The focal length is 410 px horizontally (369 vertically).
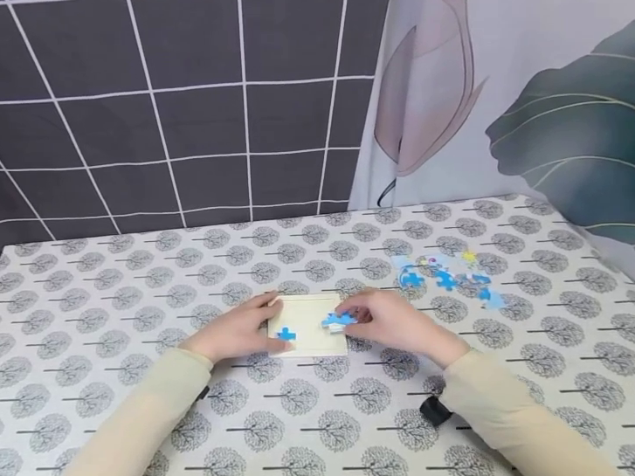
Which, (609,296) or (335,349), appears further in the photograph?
(609,296)

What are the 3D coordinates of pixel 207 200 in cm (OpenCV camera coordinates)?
(-19.2, -7.2, 69.5)

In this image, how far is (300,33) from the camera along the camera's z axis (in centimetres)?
51.5

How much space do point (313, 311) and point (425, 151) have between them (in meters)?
0.344

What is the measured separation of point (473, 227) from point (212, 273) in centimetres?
45.5

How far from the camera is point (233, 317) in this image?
0.513 m

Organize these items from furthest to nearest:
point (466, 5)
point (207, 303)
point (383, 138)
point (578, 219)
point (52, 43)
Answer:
point (578, 219), point (383, 138), point (207, 303), point (466, 5), point (52, 43)

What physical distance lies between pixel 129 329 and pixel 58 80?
390mm

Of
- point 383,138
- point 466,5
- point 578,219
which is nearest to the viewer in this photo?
point 466,5

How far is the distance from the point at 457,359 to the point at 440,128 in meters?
0.395

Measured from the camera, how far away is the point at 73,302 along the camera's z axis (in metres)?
0.605

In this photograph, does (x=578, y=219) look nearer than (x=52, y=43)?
No

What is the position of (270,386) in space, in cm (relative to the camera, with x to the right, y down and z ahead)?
(-6.2, 21.4, 53.1)

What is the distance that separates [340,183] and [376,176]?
67 millimetres

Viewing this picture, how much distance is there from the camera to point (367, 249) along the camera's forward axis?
71.2cm

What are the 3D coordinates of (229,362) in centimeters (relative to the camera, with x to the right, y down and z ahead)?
(-12.0, 18.9, 54.8)

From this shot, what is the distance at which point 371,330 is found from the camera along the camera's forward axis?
526 mm

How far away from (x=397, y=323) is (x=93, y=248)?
53.3cm

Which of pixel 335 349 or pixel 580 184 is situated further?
pixel 580 184

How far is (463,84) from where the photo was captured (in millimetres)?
622

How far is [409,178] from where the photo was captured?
0.749 m

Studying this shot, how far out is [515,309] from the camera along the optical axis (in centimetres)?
63.2

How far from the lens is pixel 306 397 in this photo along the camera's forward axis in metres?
0.523
